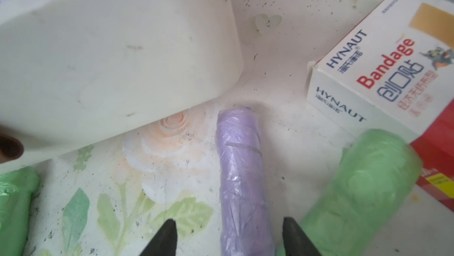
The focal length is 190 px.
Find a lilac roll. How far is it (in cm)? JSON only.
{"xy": [246, 239], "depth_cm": 12.5}
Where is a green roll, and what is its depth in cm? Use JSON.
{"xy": [377, 175], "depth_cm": 11.6}
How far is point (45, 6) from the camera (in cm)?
6.9
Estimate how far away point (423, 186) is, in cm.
13.2
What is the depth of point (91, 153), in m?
0.22
